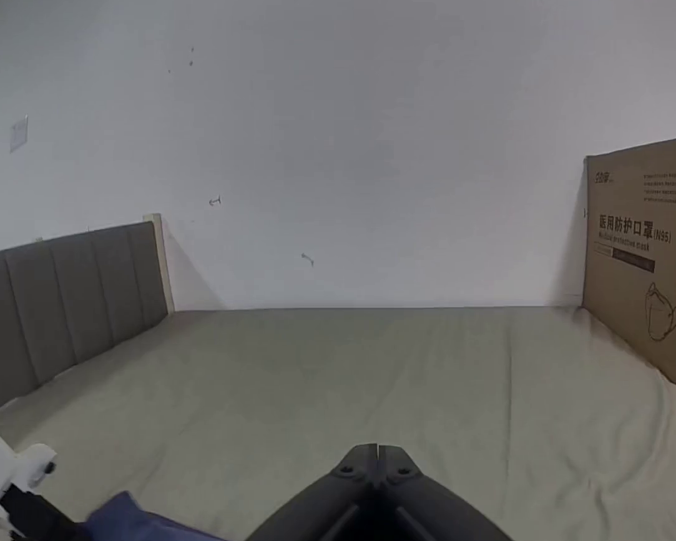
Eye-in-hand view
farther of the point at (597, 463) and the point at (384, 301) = point at (384, 301)
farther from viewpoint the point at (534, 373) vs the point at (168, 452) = point at (534, 373)
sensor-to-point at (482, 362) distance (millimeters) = 680
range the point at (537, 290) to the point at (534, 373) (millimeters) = 528
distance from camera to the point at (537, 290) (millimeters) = 1034
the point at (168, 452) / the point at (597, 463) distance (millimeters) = 615
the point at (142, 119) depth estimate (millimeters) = 1215
